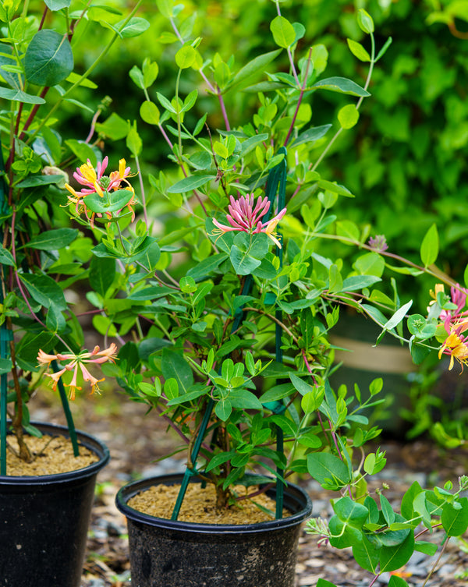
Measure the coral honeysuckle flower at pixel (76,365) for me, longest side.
approx. 0.08 m
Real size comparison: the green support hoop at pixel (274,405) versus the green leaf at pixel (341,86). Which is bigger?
the green support hoop
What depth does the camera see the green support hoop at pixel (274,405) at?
approx. 1.26 m
